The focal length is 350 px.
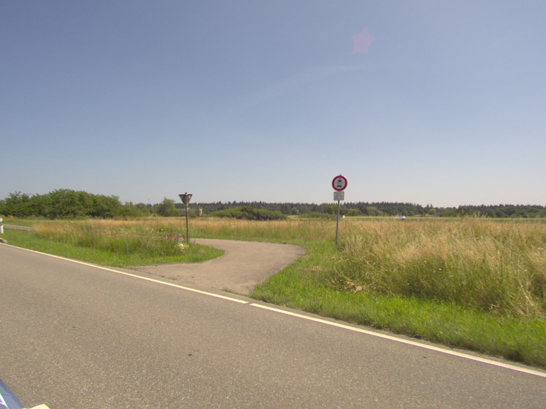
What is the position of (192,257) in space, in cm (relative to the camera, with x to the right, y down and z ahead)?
(-292, 185, 1277)

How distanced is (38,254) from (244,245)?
8.75 m

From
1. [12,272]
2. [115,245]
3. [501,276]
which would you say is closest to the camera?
[501,276]

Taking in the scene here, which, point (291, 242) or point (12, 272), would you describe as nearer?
point (12, 272)

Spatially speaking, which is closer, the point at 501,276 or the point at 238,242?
the point at 501,276

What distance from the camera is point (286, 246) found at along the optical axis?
16987 mm

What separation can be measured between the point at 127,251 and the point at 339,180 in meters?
8.32

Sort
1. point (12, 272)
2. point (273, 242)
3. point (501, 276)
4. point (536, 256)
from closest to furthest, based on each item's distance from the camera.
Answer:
point (501, 276) < point (536, 256) < point (12, 272) < point (273, 242)

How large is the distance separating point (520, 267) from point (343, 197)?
23.9ft

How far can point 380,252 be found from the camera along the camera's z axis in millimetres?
8425

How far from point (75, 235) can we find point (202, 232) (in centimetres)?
860

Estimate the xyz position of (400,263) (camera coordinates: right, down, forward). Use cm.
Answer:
(255, 116, 714)

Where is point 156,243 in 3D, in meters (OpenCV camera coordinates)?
(-4.40, 1.44, 13.34)

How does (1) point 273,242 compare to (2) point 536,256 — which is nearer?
(2) point 536,256

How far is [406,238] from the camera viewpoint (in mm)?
9116

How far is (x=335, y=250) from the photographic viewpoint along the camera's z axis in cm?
1294

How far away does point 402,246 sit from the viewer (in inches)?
325

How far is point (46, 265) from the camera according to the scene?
1058 centimetres

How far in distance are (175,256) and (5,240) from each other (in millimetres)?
12310

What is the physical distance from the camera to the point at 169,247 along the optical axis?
1306 cm

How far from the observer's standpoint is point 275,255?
13.4 metres

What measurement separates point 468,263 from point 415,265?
2.95 feet

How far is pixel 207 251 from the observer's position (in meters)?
14.7
